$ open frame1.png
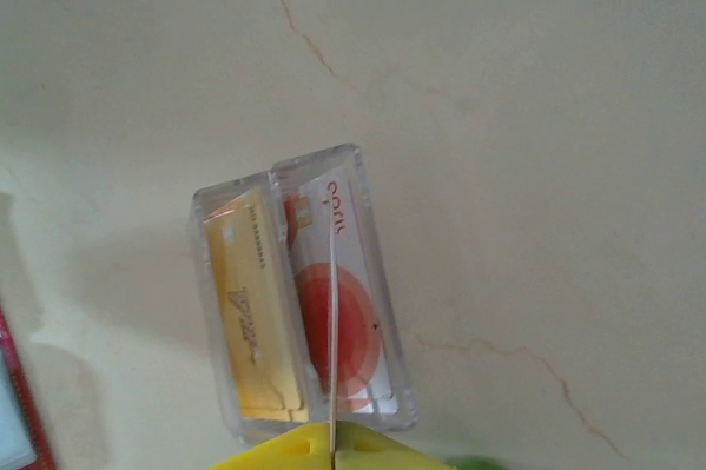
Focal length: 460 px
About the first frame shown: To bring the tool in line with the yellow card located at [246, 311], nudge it left.
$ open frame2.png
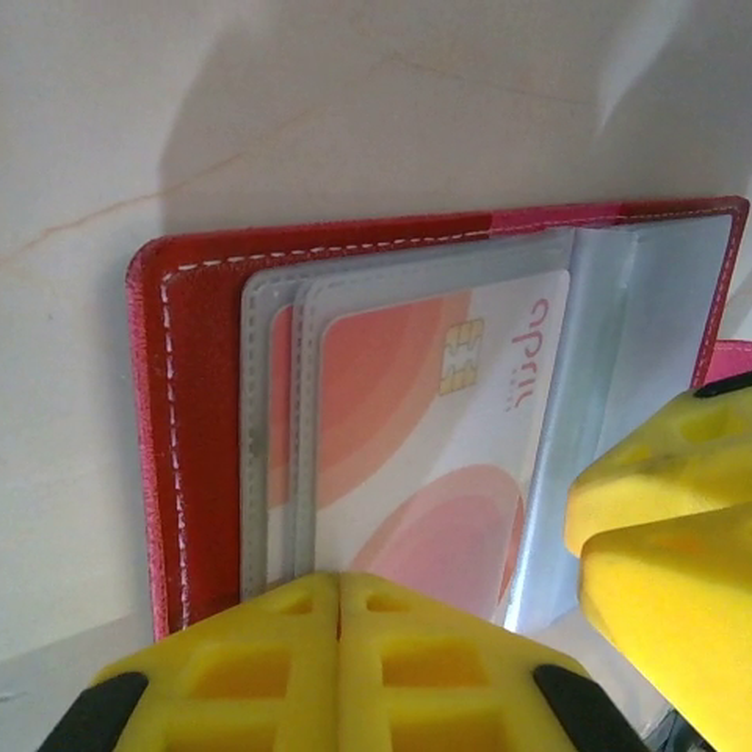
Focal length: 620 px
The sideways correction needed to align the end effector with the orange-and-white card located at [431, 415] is 1.4cm to the right.
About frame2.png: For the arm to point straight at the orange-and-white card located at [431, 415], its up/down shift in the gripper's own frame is 2.4cm up.
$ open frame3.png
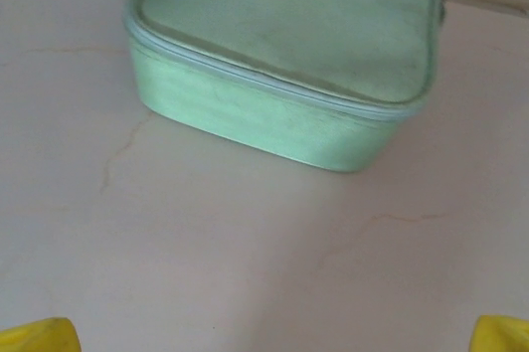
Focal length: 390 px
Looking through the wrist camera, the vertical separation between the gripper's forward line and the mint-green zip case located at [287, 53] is 4.1cm up.
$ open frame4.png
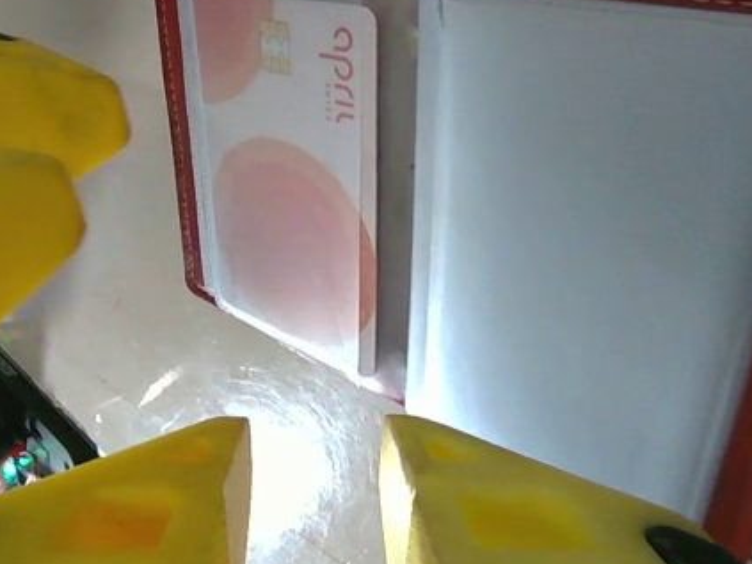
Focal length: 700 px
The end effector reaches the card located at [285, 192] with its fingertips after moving 0.7cm to the left, 0.1cm up and 7.8cm forward.
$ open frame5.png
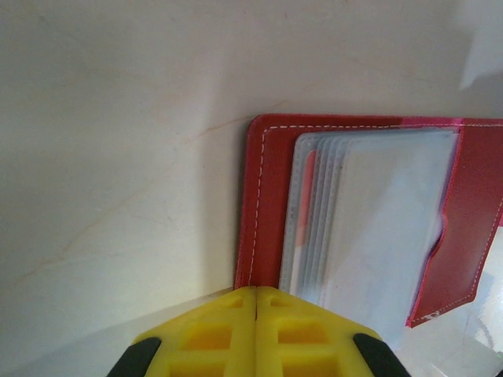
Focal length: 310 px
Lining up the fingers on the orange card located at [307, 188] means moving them 1.3cm to the right and 3.6cm up.
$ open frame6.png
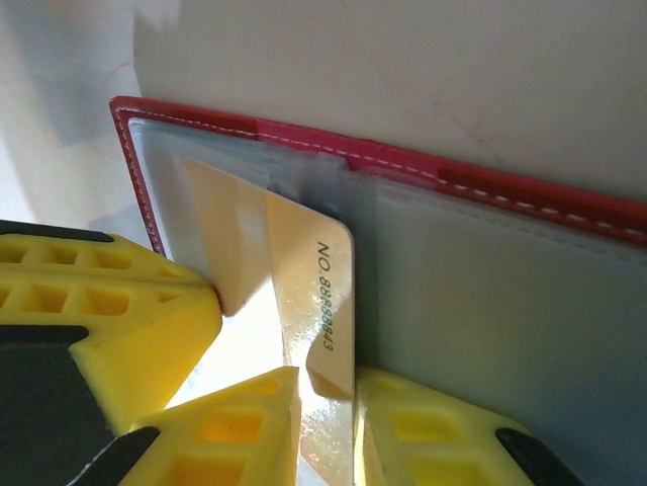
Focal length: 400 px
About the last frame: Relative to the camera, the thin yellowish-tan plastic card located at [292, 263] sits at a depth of 8.3cm.
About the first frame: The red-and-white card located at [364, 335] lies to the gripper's right.
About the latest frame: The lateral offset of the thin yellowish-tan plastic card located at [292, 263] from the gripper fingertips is 0.7cm to the left.
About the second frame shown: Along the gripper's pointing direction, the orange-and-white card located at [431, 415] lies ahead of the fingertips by 1.5cm.
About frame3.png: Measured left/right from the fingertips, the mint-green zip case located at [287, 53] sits 1.1cm to the right.
